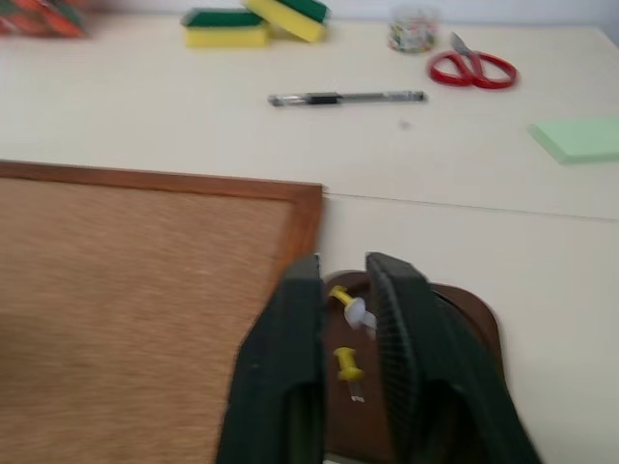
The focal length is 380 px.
Q: Say which is nearer to the lens: the surface at <309, 187> or the surface at <252, 272>.
Options: the surface at <309, 187> | the surface at <252, 272>
A: the surface at <252, 272>
Q: Give me the depth of the surface at <166, 281>.
Options: 19.9 cm | 10.8 cm | 3.1 cm | 5.8 cm
A: 19.9 cm
Q: In this photo, does the surface at <36, 331> lie less than 7 cm from the point the shot was taken from?
Options: No | Yes
A: No
Q: Looking at this photo, what's the depth of the surface at <463, 317>?
Options: 27.5 cm | 42.5 cm | 11.5 cm | 17.8 cm
A: 17.8 cm
Q: So how far away from us is the surface at <478, 316> in this picture?
Options: 8.3 cm | 17.8 cm | 38.4 cm
A: 17.8 cm
Q: Looking at this photo, what's the depth of the surface at <65, 281>?
Options: 20.0 cm | 35.8 cm
A: 20.0 cm
